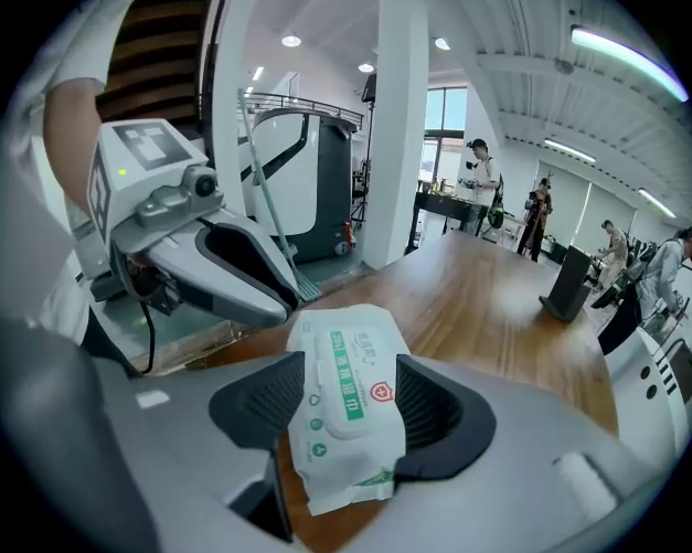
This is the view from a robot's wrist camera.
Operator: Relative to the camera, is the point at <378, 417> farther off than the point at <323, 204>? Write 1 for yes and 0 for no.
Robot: 0
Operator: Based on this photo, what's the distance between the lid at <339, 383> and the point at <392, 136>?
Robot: About 43.4 inches.
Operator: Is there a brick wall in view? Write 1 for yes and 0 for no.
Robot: 0
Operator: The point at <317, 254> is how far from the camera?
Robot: About 49.0 inches.
